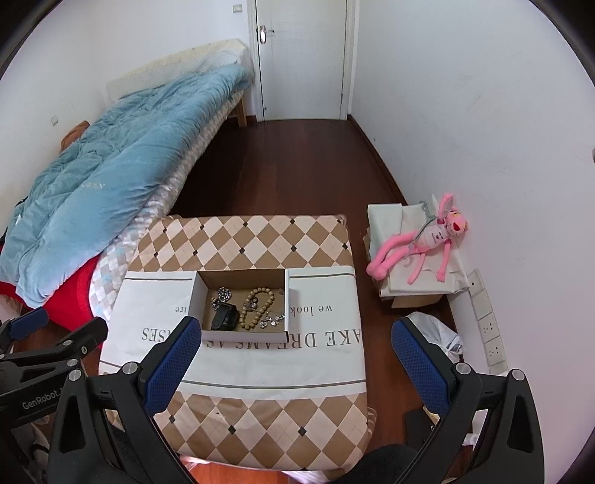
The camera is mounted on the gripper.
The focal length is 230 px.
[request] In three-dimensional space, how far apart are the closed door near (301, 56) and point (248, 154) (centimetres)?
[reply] I get 111.4 cm.
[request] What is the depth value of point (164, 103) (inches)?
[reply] Roughly 45.7 in.
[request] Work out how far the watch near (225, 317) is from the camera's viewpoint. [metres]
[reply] Estimated at 0.376 m.
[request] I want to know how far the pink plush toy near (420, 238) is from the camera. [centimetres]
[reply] 79.2 cm or so.
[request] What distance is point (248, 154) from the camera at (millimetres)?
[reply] It's about 1644 mm away.
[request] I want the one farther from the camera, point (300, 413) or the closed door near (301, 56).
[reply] The closed door near (301, 56) lies farther out.
